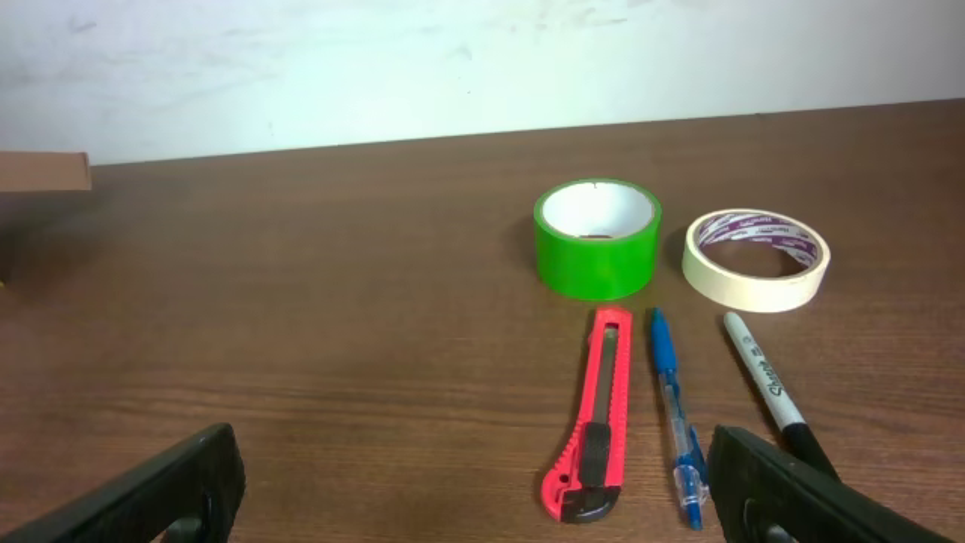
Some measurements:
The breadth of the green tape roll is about 0.082 meters.
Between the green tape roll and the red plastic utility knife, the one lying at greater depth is the green tape roll.
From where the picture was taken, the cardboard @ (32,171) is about 0.539 meters away.
